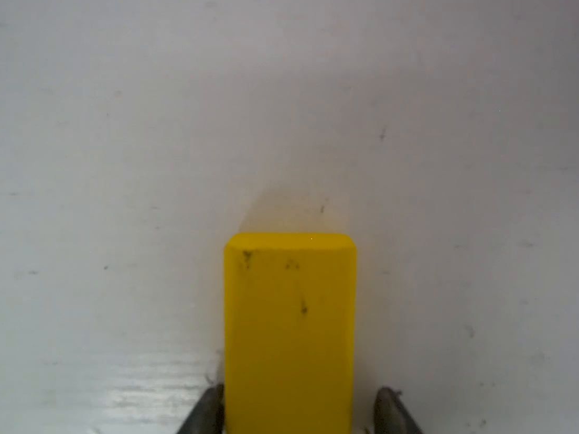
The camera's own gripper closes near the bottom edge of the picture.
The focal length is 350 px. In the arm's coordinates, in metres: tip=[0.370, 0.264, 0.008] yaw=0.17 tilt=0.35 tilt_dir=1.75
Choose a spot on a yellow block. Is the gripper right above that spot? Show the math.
Yellow block: at (289, 328)
Going straight down, the gripper lands at: (309, 411)
Error right in the image ≈ -0.005 m
Error up in the image ≈ 0.027 m
Image right, in the arm's axes = (cos(yaw), sin(yaw)) = (cos(0.17), sin(0.17)) = (0.986, 0.169)
Image up, in the arm's axes = (-sin(yaw), cos(yaw)) = (-0.169, 0.986)
Move = error right * image right + error up * image up = -0.005 * (0.986, 0.169) + 0.027 * (-0.169, 0.986) = (-0.009, 0.026) m
New position = tip + move = (0.370, 0.264) + (-0.009, 0.026) = (0.361, 0.290) m
Length of the move = sqrt((-0.009)^2 + 0.026^2) = 0.028 m
Lined up (within 0.02 m)? 0.028 >= 0.02, so no
